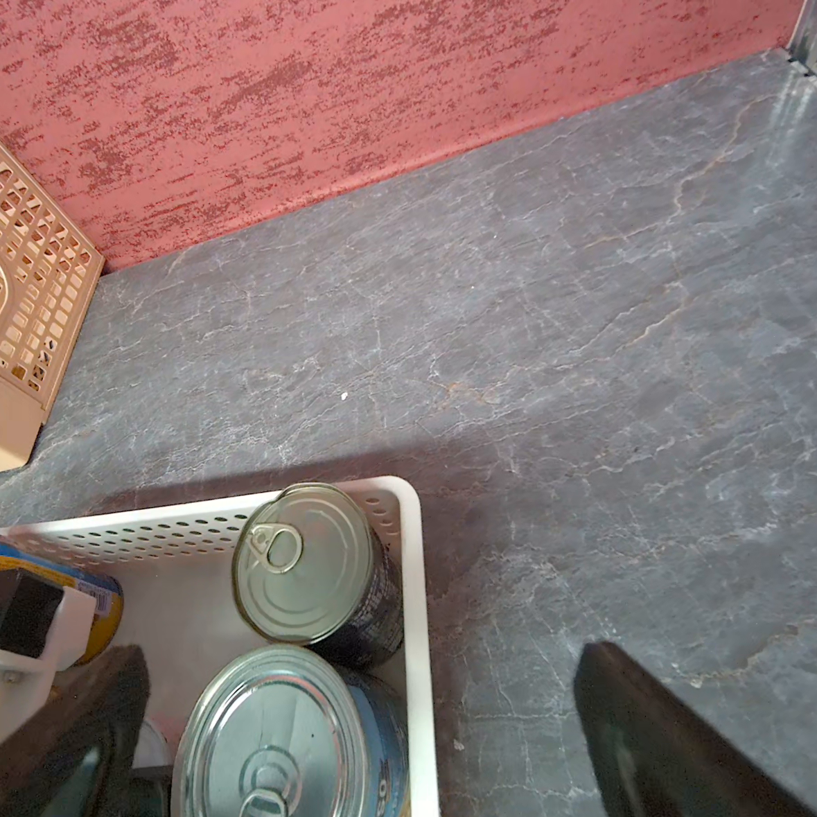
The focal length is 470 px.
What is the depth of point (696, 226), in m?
0.382
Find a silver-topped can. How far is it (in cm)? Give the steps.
Pixel: (317, 590)
Edges: (250, 625), (383, 546)
Apparent size = sqrt((383 - 250)**2 + (625 - 546)**2) = 155 px
True size ~ 7.2 cm
Distance from the camera = focal length * true size / apparent size = 470 * 7.2 / 155 = 21.8 cm
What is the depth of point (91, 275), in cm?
64.7
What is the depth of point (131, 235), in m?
0.651
